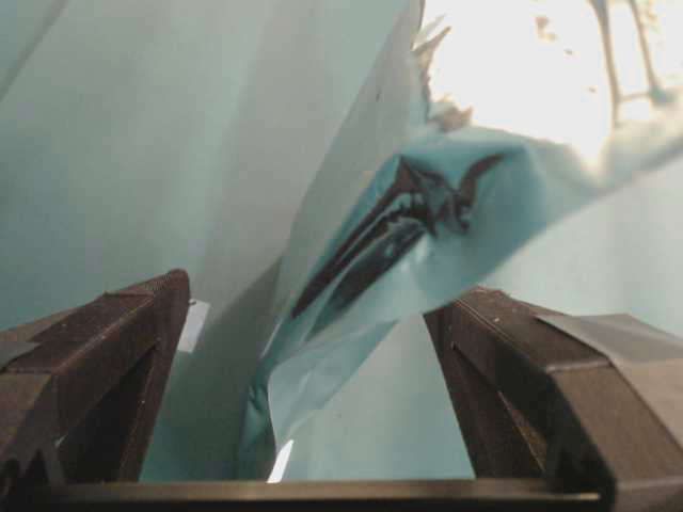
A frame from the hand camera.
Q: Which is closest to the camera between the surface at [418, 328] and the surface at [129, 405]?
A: surface at [129, 405]
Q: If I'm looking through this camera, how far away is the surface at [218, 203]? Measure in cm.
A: 18.5
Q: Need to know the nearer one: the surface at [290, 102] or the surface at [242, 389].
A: surface at [242, 389]
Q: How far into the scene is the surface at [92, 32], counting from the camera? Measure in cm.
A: 19.9
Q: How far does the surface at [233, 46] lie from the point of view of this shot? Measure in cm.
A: 20.8
